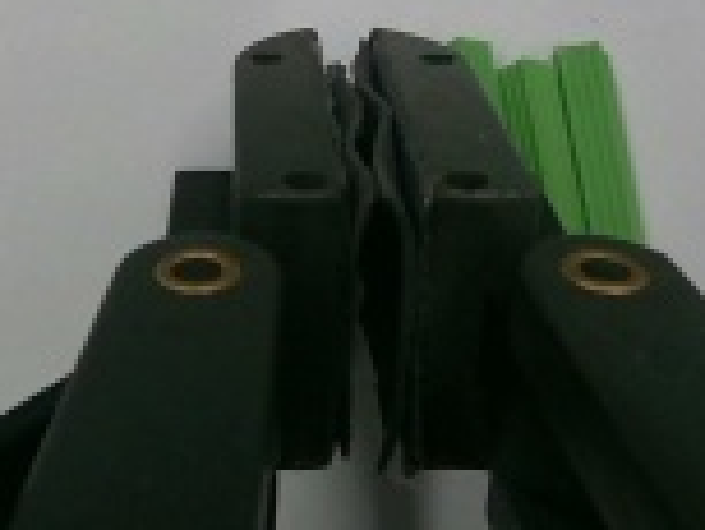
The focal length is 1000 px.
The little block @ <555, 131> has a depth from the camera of 0.109 m.
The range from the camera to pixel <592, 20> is 0.120 m.
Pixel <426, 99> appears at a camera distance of 0.088 m.
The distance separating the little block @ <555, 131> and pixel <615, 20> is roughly 0.021 m.
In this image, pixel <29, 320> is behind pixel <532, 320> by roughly 0.035 m.
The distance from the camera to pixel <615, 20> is 0.120 m.
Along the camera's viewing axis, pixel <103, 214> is 0.111 m out.
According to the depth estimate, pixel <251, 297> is 0.070 m from the camera.
